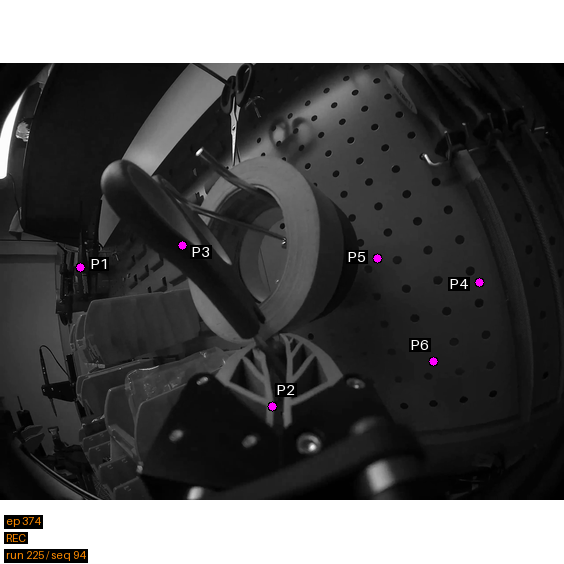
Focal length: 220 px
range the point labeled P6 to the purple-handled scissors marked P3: 7.8 in
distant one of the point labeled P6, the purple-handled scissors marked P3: the point labeled P6
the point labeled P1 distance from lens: 18.7 in
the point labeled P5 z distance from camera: 7.3 in
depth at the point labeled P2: 2.8 in
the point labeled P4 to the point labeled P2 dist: 6.9 in
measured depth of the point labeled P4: 5.5 in
